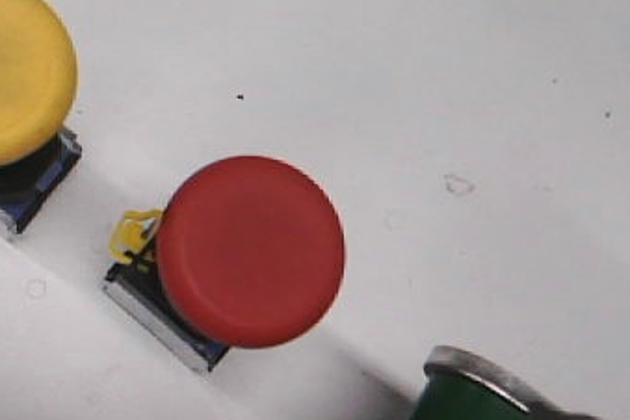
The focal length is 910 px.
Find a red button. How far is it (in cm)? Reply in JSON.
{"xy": [248, 242], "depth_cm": 18.1}
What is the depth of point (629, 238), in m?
0.28
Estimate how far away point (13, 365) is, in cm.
24.0
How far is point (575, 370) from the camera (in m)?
0.27
